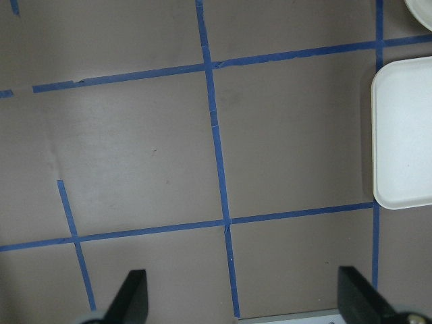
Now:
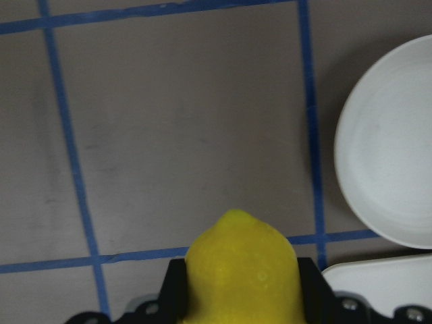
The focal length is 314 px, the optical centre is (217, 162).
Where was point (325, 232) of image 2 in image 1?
[383, 38]
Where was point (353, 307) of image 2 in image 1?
on the gripper
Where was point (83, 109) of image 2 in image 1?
out of view
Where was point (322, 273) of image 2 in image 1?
[380, 71]
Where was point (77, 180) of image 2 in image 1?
out of view
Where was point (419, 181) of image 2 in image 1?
out of view
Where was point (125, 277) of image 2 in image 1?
[230, 80]
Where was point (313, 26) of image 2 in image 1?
out of view
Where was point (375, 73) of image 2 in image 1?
out of view
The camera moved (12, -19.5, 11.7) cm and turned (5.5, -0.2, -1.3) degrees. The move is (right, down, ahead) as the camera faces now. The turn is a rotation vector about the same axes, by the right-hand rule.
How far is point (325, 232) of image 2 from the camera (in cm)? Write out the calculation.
In image 1: (383, 38)
Lens distortion: small
Corrected for the turn = (383, 38) rotated by (-5.5, 0.2, 1.3) degrees = (381, 75)
Shift in y = 75 - 232 = -157 px
Pixels from centre = 75 - 162 = -87 px
Depth = (focal length × move down - pixels from centre × move ahead) / shift = (314 × (-19.5) - (-87) × 11.7) / (-157) = (-6123 - (-1017.9)) / (-157) = -5105.1 / (-157) = 32.5 cm
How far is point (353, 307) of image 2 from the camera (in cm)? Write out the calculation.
In image 1: it moves with the camera, so can't triangulate
Depth by eye ≈ 10.7 cm
